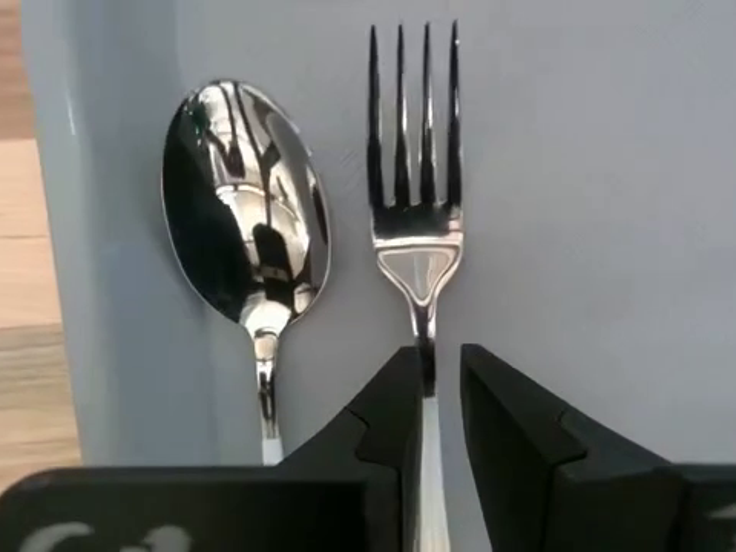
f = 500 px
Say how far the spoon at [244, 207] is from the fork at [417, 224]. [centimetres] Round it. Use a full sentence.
A string stretched from the spoon at [244, 207] to the fork at [417, 224] would measure 4 cm.
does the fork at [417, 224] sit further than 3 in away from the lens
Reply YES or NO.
YES
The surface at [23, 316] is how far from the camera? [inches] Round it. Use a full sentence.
The surface at [23, 316] sits 5 in from the camera.
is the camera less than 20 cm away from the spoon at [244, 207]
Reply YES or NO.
YES
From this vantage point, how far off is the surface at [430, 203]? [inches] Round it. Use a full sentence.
The camera is separated from the surface at [430, 203] by 4 in.
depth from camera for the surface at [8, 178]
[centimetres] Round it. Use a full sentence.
The surface at [8, 178] lies at roughly 12 cm from the camera.
